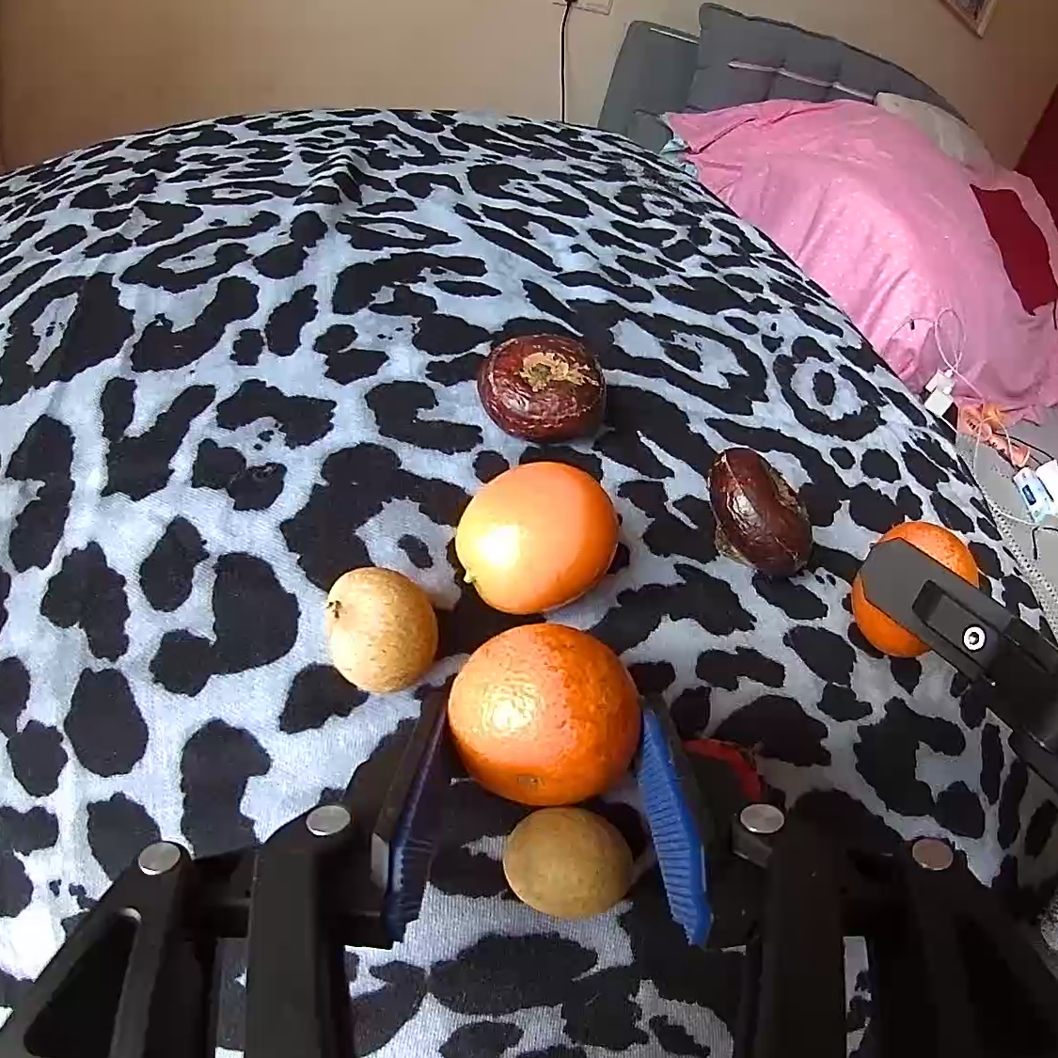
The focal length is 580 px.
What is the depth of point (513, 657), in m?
0.110
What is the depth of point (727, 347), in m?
0.250
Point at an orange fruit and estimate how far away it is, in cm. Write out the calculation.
Location: (544, 707)
Edges: (448, 714), (639, 714)
Span in the image = 639 - 448 = 191 px
Physical span ~ 3.7 cm
Distance from the camera = focal length * physical span / span in the image = 580 * 3.7 / 191 = 11.2 cm
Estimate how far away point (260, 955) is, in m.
0.048
